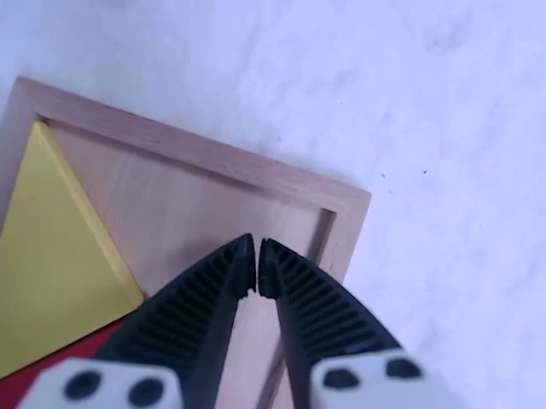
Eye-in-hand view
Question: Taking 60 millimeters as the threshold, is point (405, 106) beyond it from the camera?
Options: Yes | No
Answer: Yes

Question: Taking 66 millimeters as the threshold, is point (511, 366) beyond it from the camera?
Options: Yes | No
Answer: Yes

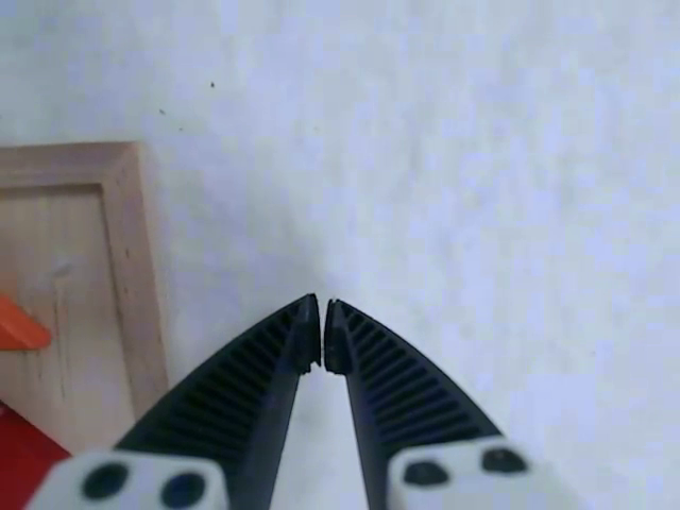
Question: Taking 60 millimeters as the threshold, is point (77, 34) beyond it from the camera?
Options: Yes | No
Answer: Yes

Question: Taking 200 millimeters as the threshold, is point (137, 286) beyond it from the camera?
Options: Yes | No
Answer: No

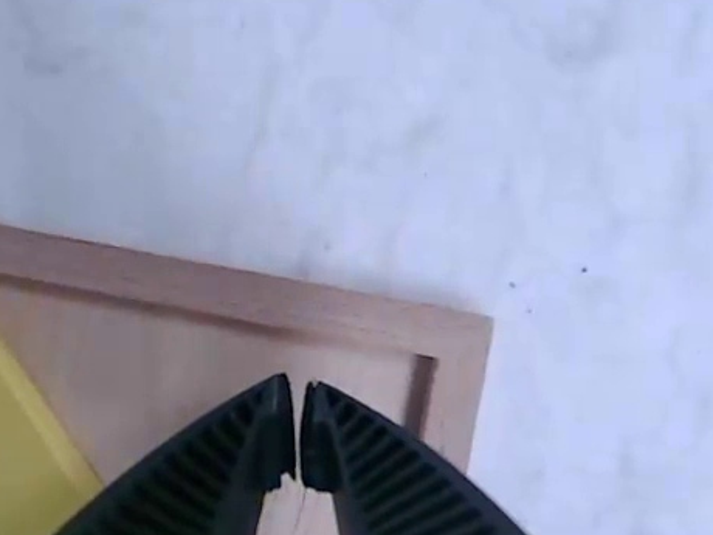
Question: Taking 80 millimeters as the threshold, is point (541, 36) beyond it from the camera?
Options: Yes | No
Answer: Yes

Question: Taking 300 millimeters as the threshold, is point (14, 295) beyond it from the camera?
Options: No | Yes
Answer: No

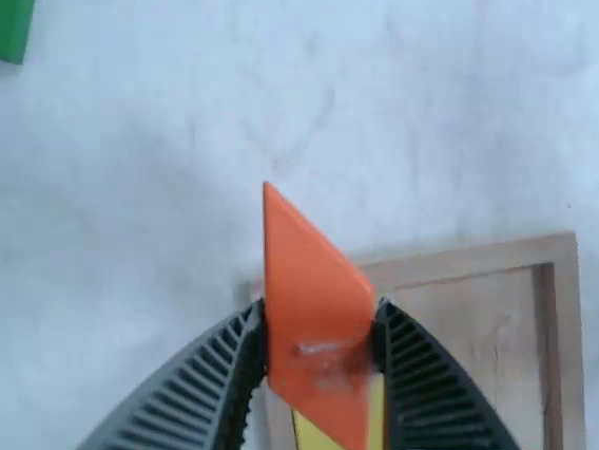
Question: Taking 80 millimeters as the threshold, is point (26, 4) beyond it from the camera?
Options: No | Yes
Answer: Yes

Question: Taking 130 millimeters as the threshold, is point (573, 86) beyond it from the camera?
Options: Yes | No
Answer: Yes

